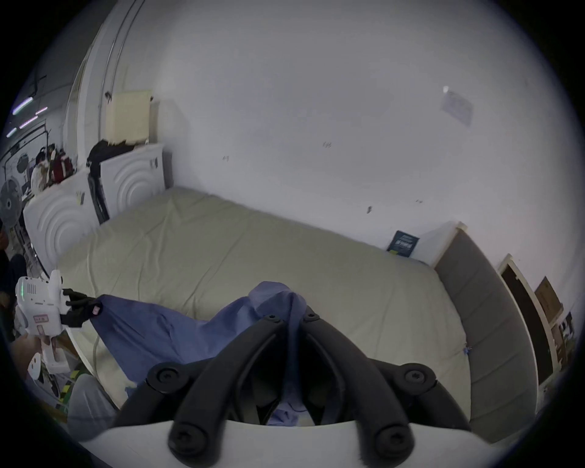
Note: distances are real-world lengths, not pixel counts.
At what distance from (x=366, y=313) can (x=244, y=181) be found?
3.369 ft

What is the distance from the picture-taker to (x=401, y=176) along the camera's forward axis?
2.631ft

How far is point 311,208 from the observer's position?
1.049 meters

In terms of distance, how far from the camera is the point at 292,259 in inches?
29.09

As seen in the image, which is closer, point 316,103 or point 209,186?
point 316,103

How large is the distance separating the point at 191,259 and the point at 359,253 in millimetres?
799

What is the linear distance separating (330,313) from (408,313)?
0.348m

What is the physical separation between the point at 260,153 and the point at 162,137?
3.416 ft

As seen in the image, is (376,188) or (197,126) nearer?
(376,188)

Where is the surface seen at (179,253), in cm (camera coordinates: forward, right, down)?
(61.9, -47.0, 7.9)

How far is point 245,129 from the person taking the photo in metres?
0.921

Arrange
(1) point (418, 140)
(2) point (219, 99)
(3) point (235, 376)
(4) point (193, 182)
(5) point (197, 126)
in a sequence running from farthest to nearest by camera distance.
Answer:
(4) point (193, 182) → (5) point (197, 126) → (2) point (219, 99) → (1) point (418, 140) → (3) point (235, 376)

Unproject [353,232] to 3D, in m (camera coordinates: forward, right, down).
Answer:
(1.040, 0.381, -0.011)

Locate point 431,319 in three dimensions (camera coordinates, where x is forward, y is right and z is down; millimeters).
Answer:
(522, 591, 362)

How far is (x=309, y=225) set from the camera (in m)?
1.097

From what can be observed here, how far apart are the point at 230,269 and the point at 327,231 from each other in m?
0.606

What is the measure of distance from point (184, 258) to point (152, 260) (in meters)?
0.147

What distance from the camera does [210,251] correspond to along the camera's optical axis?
2.219 feet

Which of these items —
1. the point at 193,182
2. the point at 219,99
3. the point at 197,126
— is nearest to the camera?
the point at 219,99

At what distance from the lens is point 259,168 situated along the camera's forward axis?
1.019 m

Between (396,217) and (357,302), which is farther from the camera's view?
(396,217)

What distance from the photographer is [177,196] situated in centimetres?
100.7

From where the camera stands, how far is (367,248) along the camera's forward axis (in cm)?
92.0
